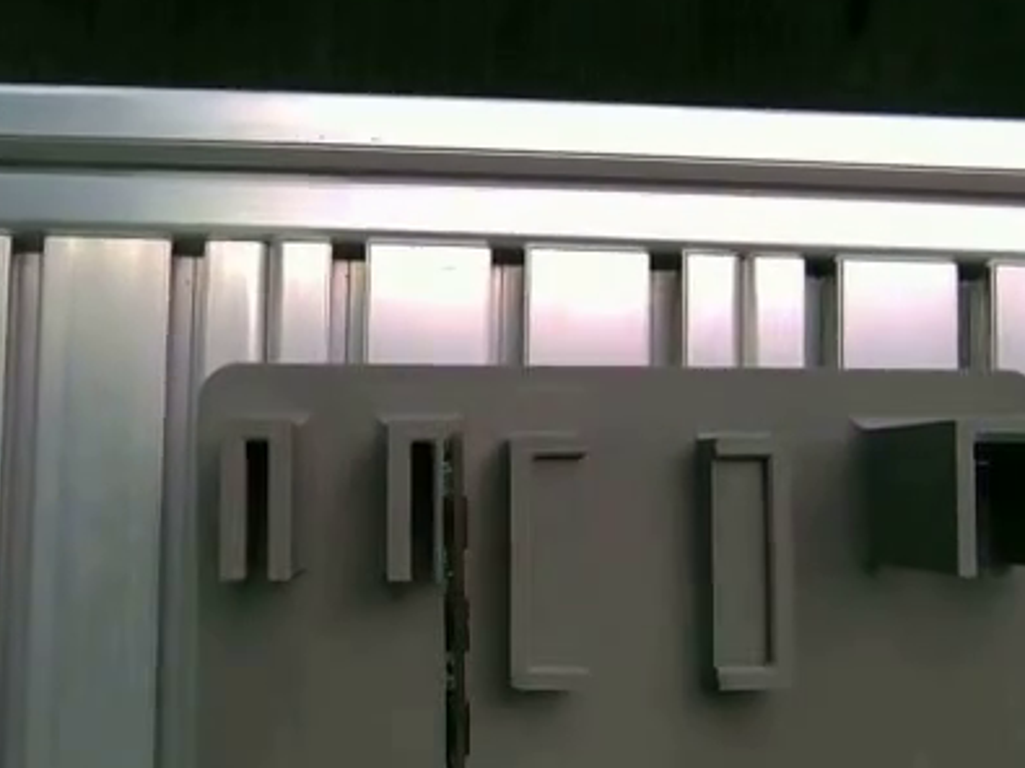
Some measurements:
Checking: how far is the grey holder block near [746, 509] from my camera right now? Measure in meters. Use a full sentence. The depth of the grey holder block near [746, 509] is 0.238 meters.
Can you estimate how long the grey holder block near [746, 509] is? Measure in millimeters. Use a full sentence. In real life, the grey holder block near [746, 509] is about 58 millimeters long.
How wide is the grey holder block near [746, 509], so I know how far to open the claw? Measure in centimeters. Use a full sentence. To grasp the grey holder block near [746, 509], the gripper must open about 2.0 centimeters.
